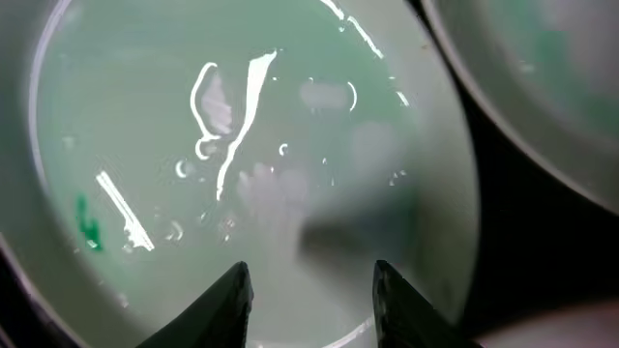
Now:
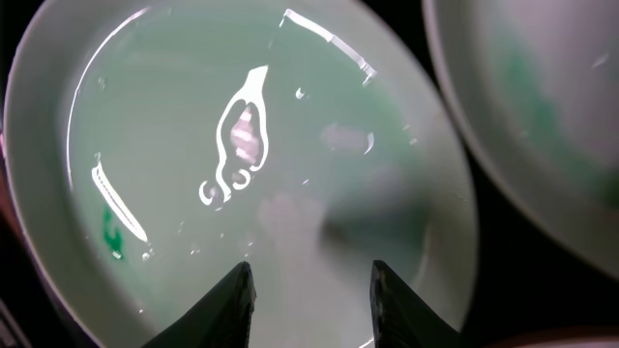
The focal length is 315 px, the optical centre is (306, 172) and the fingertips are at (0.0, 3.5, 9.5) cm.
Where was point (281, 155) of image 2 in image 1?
[260, 122]
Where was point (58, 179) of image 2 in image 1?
[28, 170]
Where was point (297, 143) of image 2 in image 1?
[275, 108]
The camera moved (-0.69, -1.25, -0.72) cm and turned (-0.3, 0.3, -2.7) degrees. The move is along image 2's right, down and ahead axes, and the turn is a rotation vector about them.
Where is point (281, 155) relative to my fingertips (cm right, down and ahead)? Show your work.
In image 1: (260, 122)
Lens distortion: small
Without the rotation = (260, 122) rotated by (0.3, -0.3, 2.7) degrees = (261, 118)
Disparity in y = 118 - 155 = -37 px
Pixels from centre = 118 - 172 = -54 px
Depth = (focal length × move down - pixels from centre × move ahead) / disparity = (315 × (-1.25) - (-54) × (-0.72)) / (-37) = (-393.75 - 38.88) / (-37) = -432.63 / (-37) = 11.7 cm
Right of the camera = (x - centre x) × depth / focal length = (281 - 306) × 11.7 / 315 = -0.9 cm
Down from the camera = (y - centre y) × depth / focal length = (155 - 172) × 11.7 / 315 = -0.6 cm
Offset = (right, down, depth) - fingertips = (-0.9, -0.6, 11.7) - (0.0, 3.5, 9.5) = (-0.9, -4.1, 2.2) cm
Between the fingers? no
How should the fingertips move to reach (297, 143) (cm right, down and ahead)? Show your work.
In image 1: (275, 108)
Lens distortion: small
Without the rotation = (275, 108) rotated by (0.3, -0.3, 2.7) degrees = (276, 105)
Disparity in y = 105 - 143 = -38 px
Pixels from centre = 105 - 172 = -67 px
Depth = (focal length × move down - pixels from centre × move ahead) / disparity = (315 × (-1.25) - (-67) × (-0.72)) / (-38) = (-393.75 - 48.24) / (-38) = -441.99 / (-38) = 11.6 cm
Right of the camera = (x - centre x) × depth / focal length = (297 - 306) × 11.6 / 315 = -0.3 cm
Down from the camera = (y - centre y) × depth / focal length = (143 - 172) × 11.6 / 315 = -1.1 cm
Offset = (right, down, depth) - fingertips = (-0.3, -1.1, 11.6) - (0.0, 3.5, 9.5) = (-0.3, -4.6, 2.1) cm
Between the fingers? no
